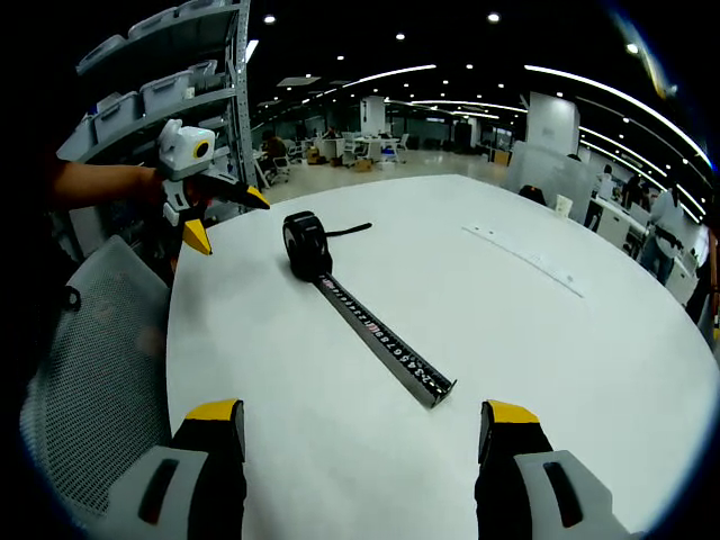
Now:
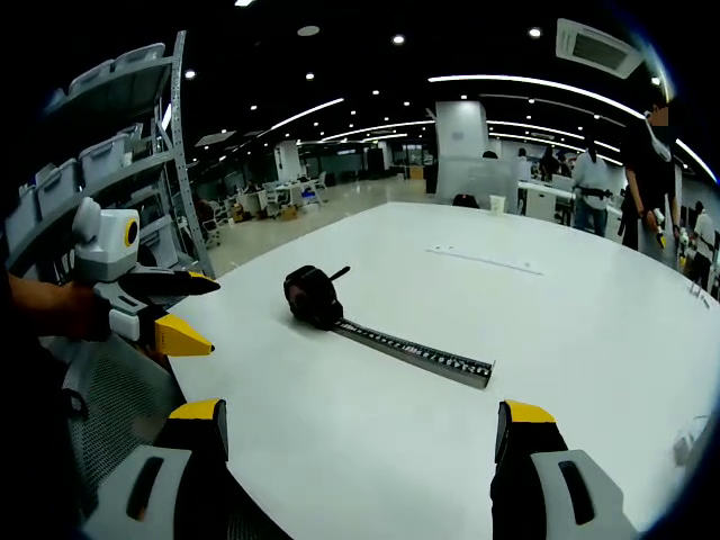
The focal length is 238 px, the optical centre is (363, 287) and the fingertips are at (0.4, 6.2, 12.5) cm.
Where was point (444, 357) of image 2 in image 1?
[403, 350]
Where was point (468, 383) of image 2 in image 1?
[415, 392]
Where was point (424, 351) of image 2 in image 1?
[386, 335]
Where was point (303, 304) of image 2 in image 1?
[294, 248]
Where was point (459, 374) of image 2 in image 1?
[409, 377]
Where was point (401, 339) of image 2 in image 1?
[370, 312]
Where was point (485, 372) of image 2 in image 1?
[438, 389]
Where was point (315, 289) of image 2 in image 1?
[305, 236]
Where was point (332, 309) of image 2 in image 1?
[320, 261]
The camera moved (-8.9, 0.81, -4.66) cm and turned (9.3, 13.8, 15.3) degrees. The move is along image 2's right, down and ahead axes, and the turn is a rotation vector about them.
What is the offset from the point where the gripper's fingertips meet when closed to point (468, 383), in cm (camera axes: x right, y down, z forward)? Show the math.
Same point in image 1: (415, 392)
Lens distortion: too large to triangulate
Estimated depth ~ 23.1 cm
Right of the camera ~ 11.6 cm
Down from the camera ~ 10.6 cm
From the fingertips = (right, down, depth) - fingertips = (11.6, 10.6, 23.1) - (0.4, 6.2, 12.5) = (11.2, 4.4, 10.6) cm
Would the fingertips close on that exact spot? no
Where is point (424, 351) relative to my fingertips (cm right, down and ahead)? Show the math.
Same point in image 1: (386, 335)
Lens distortion: small
With the camera's turn undone = (386, 335) rotated by (-9.3, -13.8, -15.3) degrees = (346, 376)
Parallax in x = 346 - 424 = -78 px
Pixels from centre = 346 - 363 = -17 px
Depth = (focal length * move right - pixels from centre * move ahead) / parallax = (238 * (-8.9) - (-17) * (-4.66)) / (-78) = (-2118.2 - 79.22) / (-78) = -2197.42 / (-78) = 28.2 cm
Right of the camera ~ 7.6 cm
Down from the camera ~ 8.0 cm
From the fingertips = (right, down, depth) - fingertips = (7.6, 8.0, 28.2) - (0.4, 6.2, 12.5) = (7.2, 1.8, 15.7) cm
Would the fingertips close on that exact spot? no
